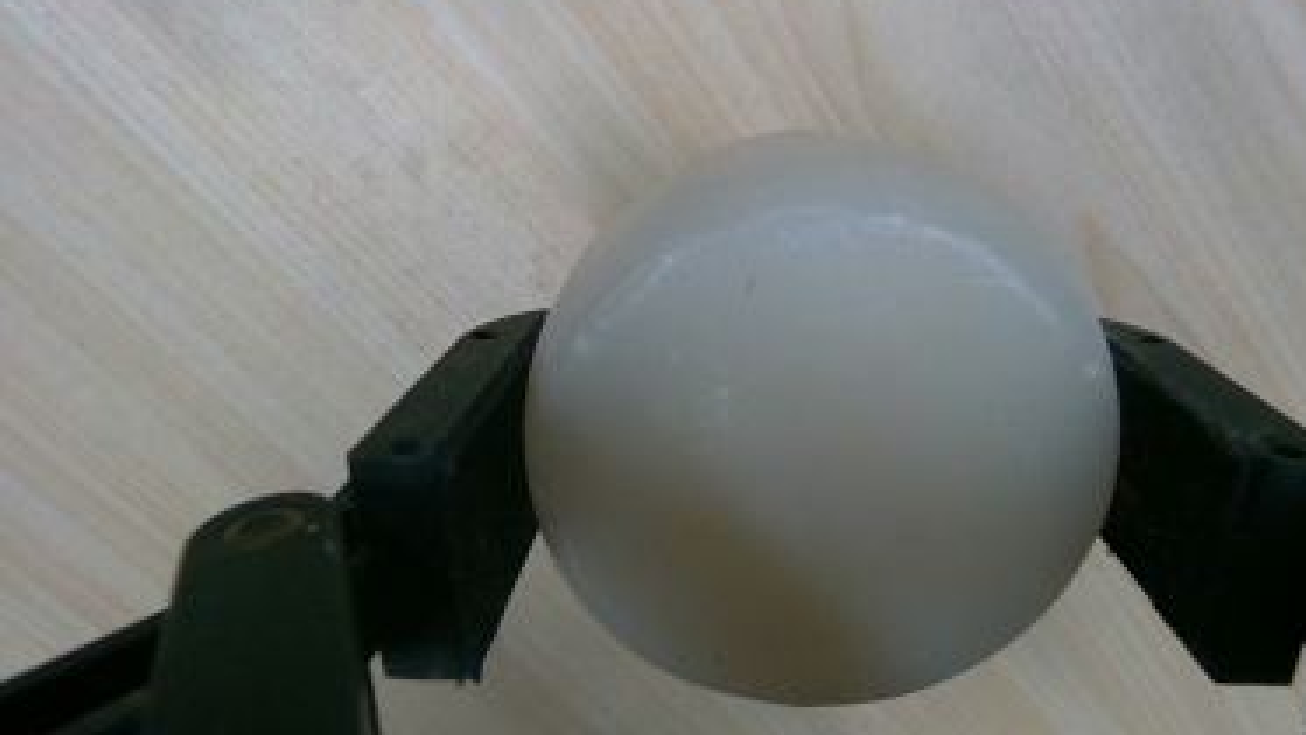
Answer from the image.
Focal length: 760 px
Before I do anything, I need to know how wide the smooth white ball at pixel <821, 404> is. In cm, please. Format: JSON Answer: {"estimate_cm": 6.2}
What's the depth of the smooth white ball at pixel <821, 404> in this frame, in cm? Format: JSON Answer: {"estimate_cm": 7.5}
